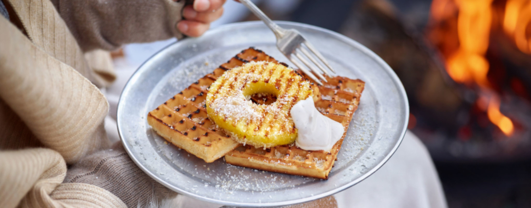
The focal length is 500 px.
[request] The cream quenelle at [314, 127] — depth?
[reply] around 40.6 cm
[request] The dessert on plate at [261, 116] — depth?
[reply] around 40.8 cm
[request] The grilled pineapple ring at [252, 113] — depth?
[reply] around 40.8 cm
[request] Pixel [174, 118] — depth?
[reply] around 44.3 cm
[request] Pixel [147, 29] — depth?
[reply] around 53.9 cm
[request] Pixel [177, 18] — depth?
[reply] around 53.5 cm
